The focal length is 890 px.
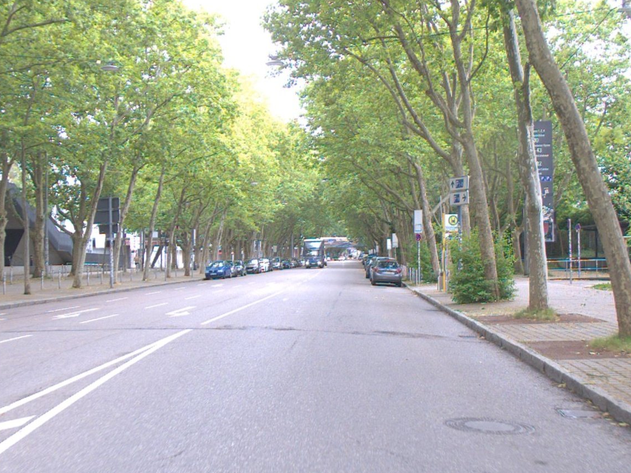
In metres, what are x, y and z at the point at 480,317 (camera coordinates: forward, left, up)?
(22.65, -4.16, -1.94)

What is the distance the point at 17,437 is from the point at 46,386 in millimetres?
2888

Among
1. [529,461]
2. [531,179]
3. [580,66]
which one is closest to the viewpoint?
[529,461]

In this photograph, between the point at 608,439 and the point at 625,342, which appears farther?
the point at 625,342

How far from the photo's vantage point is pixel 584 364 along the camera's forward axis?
12.3 m

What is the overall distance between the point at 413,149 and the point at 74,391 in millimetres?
38546

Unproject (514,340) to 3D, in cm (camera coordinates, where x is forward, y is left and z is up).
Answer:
(1600, -354, -178)

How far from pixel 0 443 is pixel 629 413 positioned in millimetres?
6030

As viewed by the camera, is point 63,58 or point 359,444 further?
point 63,58

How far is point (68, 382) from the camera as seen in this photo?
10.4 m

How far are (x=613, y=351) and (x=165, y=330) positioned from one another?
8549 millimetres

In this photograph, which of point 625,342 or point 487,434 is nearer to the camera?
point 487,434

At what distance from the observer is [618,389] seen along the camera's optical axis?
1024cm

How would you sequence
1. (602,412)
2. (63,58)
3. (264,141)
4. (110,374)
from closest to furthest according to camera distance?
(602,412) → (110,374) → (63,58) → (264,141)

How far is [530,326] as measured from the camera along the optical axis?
1950cm

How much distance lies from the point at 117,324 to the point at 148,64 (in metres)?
33.9

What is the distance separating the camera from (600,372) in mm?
11610

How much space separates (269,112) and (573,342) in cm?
6523

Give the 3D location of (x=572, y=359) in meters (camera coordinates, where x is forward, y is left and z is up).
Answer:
(13.06, -3.71, -1.70)

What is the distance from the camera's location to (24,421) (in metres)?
7.89

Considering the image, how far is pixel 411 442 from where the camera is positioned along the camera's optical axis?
7.48m

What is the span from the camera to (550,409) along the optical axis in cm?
955

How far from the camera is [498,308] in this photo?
25954 millimetres
